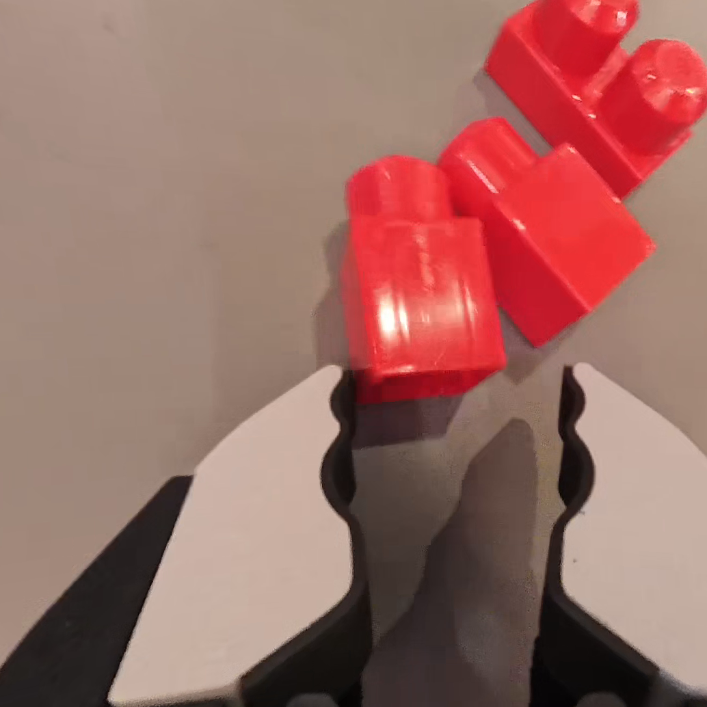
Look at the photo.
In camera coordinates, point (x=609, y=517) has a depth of 7.5 centimeters.
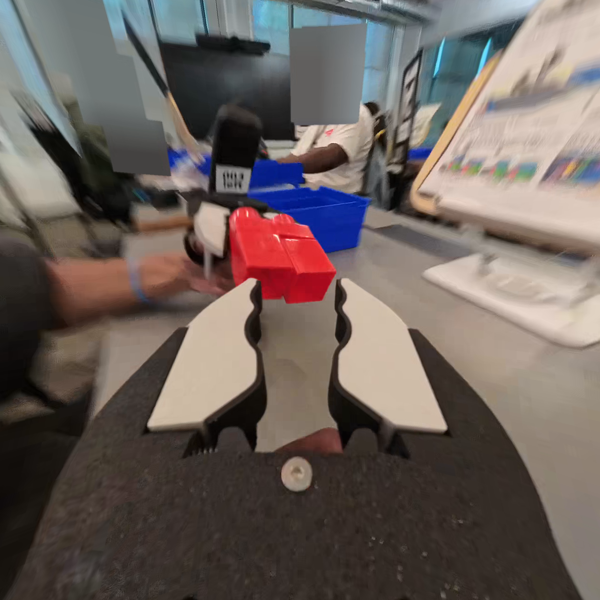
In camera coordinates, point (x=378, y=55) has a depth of 476.9 centimeters.
